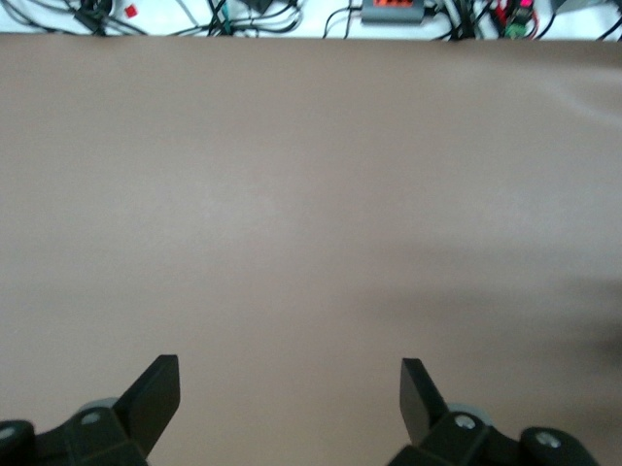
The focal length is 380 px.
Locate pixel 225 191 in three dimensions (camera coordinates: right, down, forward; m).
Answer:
(-0.139, -0.072, 0.596)

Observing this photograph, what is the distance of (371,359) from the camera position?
1.937 feet

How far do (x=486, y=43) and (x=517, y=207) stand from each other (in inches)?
10.21

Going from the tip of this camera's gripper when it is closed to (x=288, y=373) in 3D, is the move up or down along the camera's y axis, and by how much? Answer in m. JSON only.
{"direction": "down", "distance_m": 0.153}

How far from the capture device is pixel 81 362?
0.61 metres

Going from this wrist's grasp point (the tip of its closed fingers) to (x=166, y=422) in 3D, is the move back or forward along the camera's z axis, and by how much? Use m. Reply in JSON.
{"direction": "back", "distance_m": 0.024}

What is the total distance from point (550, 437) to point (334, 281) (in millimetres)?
497

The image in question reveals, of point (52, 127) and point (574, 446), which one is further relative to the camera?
point (52, 127)

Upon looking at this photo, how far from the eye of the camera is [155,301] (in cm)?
60.2

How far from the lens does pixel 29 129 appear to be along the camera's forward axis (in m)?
0.61

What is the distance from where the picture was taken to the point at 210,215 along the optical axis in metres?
0.60

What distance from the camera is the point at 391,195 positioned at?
587 mm

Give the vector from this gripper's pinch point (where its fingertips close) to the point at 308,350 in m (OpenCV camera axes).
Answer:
(0.002, 0.117, 0.429)

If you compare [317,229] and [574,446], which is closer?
[574,446]

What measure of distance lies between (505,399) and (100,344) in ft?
2.14

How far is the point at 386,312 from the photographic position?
58.9cm

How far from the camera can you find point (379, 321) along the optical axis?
0.59m

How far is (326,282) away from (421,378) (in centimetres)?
46.1

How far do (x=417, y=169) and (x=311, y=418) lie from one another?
0.43m

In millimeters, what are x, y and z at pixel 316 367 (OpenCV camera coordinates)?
(4, 206, 593)

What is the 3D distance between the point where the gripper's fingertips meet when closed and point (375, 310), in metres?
0.44

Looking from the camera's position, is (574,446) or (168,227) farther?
(168,227)

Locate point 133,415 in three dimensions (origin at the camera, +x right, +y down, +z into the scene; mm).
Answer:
(-55, 55, 115)

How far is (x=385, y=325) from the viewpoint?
1.934 ft

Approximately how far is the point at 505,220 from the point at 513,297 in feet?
0.39
